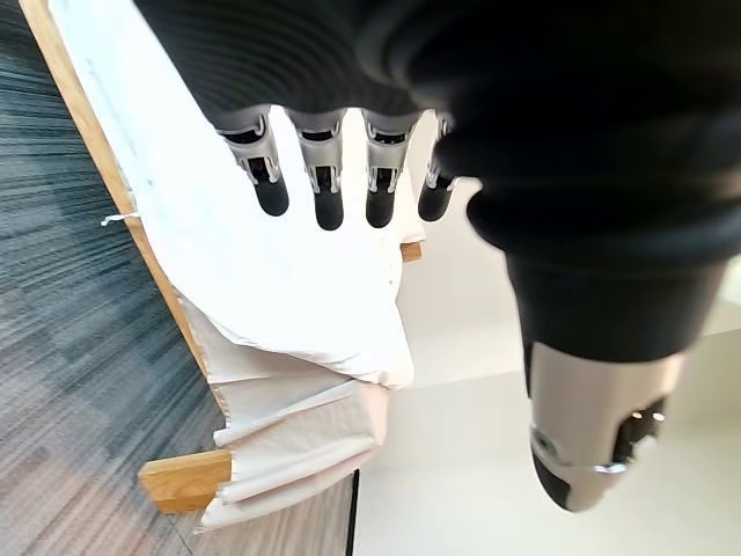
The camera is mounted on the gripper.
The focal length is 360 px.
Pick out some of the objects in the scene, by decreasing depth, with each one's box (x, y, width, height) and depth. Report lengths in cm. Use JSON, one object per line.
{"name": "wooden bed frame", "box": [20, 0, 401, 513], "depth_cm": 77.0}
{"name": "white pillow", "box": [52, 0, 372, 388], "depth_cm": 56.9}

